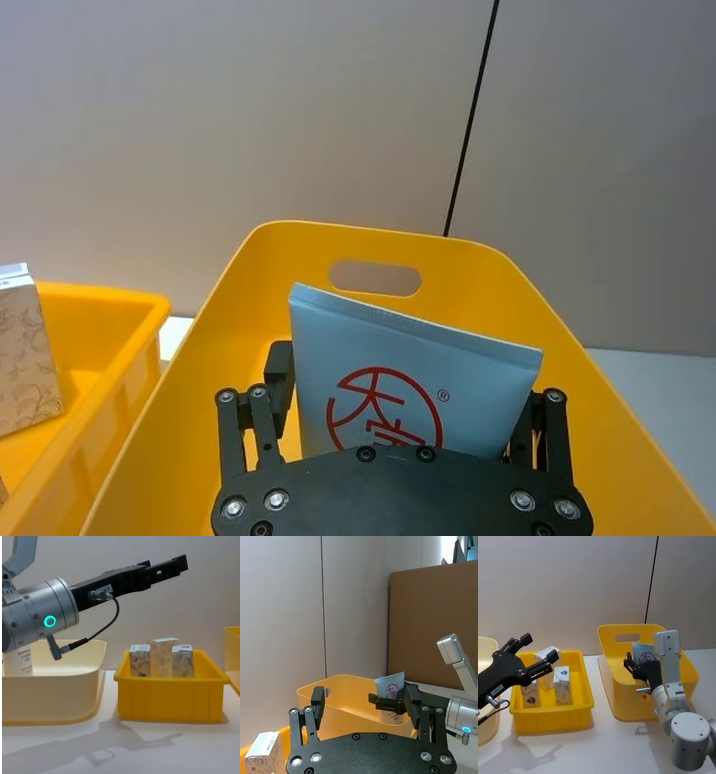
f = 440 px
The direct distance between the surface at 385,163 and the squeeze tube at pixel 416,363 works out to 26.1 centimetres.
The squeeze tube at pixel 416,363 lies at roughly 13.5 centimetres from the camera.
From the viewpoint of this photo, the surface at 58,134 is 34.5 centimetres away.
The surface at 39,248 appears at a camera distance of 38.9 centimetres.
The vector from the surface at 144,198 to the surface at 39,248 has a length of 11.2 centimetres.
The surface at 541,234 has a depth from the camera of 40.4 centimetres.
